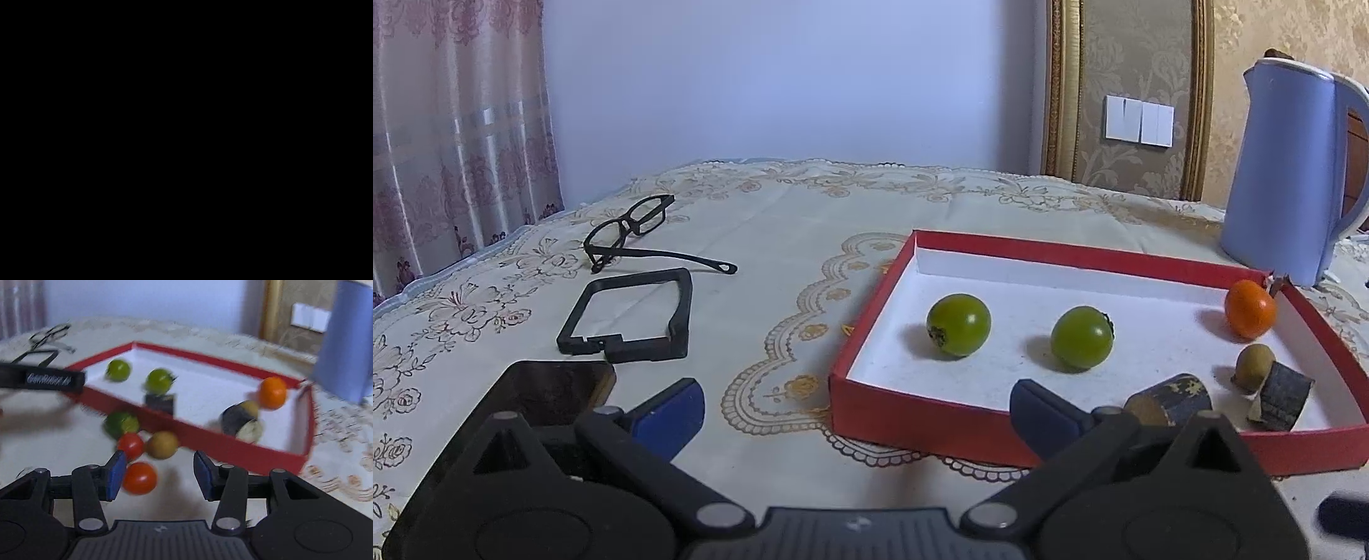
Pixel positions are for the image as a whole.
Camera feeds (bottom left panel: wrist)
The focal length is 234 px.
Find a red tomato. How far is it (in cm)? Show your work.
Position in the image: (138, 479)
Endpoints: (138, 495), (142, 461)
Apparent span = sqrt((142 - 138)^2 + (495 - 461)^2) = 34 px
True span: about 2.6 cm
Distance from the camera = focal length * true span / apparent span = 234 * 2.6 / 34 = 17.9 cm
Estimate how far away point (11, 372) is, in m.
0.135
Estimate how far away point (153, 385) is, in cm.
30.6
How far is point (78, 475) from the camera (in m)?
0.083
